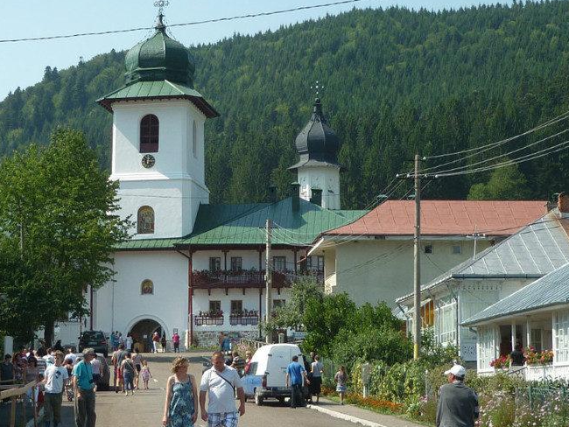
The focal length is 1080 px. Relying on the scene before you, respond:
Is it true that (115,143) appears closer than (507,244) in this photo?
No

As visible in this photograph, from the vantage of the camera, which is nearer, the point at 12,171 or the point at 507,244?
the point at 507,244

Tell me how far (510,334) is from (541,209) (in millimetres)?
27479

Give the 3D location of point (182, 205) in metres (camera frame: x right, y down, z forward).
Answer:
(-6.38, -0.52, 67.33)

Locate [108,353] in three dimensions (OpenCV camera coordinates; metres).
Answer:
(-9.81, 7.80, 60.14)

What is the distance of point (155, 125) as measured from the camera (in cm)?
6761

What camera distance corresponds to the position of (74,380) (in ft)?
62.1

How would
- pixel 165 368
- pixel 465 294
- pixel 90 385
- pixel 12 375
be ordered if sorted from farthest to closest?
pixel 165 368, pixel 465 294, pixel 12 375, pixel 90 385

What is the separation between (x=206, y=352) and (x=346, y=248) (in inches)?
556

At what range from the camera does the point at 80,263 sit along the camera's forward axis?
169 feet

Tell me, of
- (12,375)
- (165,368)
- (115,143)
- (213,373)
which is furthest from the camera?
(115,143)

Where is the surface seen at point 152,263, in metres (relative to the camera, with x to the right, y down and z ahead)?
(-8.21, 3.14, 67.08)

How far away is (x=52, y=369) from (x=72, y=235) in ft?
103

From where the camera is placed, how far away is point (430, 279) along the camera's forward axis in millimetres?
50310

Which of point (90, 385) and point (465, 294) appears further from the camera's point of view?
point (465, 294)

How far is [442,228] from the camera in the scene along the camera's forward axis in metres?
50.5

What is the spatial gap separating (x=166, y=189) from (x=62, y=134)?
14675mm

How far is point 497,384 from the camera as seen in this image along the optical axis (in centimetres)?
2038

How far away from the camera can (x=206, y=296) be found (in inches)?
2608

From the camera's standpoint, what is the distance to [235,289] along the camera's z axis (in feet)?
218

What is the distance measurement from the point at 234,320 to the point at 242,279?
2561mm

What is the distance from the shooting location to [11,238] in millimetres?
47354

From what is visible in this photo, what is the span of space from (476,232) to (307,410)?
76.0ft
